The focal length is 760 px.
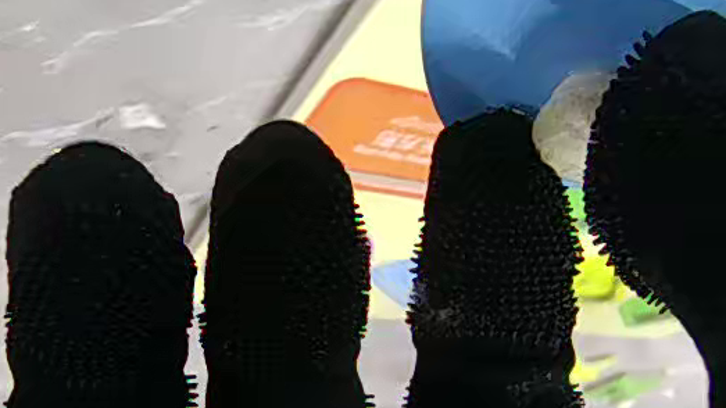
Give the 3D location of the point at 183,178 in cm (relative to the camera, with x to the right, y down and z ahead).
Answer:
(-4.4, -0.6, 18.3)

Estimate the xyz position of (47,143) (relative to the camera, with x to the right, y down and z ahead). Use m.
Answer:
(-0.069, -0.013, 0.161)

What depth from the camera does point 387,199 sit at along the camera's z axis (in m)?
0.201

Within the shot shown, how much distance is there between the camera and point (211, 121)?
0.166 metres

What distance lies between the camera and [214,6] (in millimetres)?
138

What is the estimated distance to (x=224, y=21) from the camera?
0.464ft

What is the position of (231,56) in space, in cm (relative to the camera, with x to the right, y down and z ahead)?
(-2.6, -2.9, 15.0)

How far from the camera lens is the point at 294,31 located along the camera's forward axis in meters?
0.147

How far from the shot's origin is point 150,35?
140mm

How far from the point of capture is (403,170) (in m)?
0.190

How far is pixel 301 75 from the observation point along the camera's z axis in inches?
6.27

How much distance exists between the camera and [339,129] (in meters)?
0.171
